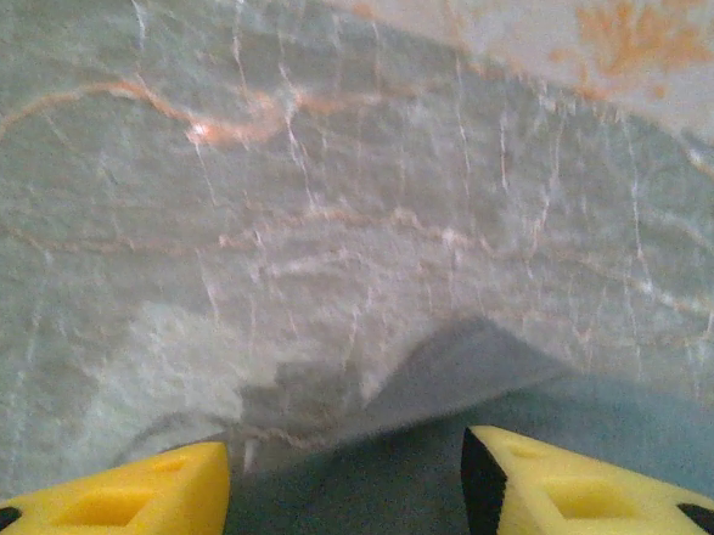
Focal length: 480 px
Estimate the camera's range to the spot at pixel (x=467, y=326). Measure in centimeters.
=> The depth is 12.1 cm.
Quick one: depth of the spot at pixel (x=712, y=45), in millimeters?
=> The spot at pixel (x=712, y=45) sits about 120 mm away.
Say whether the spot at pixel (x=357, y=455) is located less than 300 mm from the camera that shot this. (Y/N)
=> Y
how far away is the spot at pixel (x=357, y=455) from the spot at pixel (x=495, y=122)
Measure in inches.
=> roughly 3.9 in
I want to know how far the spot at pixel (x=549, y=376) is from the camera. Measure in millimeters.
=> Its depth is about 120 mm.
